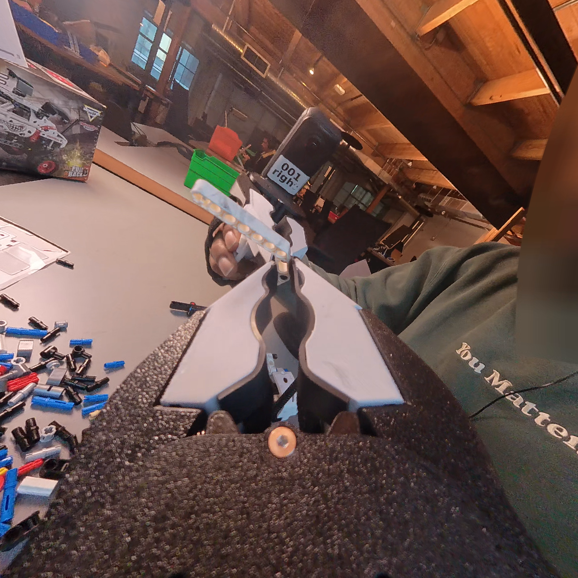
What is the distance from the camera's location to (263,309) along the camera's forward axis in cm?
10.0

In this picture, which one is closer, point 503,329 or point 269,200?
point 269,200

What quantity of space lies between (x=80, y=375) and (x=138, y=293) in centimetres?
13.4

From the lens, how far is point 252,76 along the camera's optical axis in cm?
476.5

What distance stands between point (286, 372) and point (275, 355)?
136 mm

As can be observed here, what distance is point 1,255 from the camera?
0.244 m

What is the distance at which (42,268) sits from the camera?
0.262 meters

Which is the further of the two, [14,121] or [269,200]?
[14,121]

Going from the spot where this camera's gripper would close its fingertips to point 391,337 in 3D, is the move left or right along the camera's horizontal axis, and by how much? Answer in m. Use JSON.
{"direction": "right", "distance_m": 0.036}

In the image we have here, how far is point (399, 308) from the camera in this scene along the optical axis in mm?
418

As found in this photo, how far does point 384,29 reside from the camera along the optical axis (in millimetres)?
2988

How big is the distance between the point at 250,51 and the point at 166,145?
5.485m

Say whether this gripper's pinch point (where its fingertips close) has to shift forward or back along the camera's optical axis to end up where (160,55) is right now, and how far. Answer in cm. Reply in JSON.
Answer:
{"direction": "forward", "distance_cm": 370.5}

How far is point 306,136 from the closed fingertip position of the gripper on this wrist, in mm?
157

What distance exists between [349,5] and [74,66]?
3.138 metres

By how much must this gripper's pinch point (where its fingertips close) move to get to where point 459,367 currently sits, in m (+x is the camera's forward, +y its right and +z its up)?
(0.143, 0.208, -0.110)

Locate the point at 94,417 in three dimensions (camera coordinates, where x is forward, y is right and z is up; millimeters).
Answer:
(182, -146, -96)

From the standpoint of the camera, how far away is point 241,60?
4622mm

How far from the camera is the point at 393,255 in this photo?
447.0cm

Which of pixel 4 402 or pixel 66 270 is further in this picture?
pixel 66 270

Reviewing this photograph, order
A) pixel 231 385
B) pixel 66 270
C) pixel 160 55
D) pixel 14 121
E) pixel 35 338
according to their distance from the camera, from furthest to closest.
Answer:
pixel 160 55 → pixel 14 121 → pixel 66 270 → pixel 35 338 → pixel 231 385

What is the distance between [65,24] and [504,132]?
552.7cm

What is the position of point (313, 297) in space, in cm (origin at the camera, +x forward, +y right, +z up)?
(10.4, 1.1, -0.4)

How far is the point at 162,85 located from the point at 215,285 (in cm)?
508.5

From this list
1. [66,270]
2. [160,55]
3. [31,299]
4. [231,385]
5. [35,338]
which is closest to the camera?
[231,385]

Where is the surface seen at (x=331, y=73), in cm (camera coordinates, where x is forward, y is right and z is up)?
(494.2, 86.2, 440.2)

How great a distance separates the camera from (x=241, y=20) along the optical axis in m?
4.452
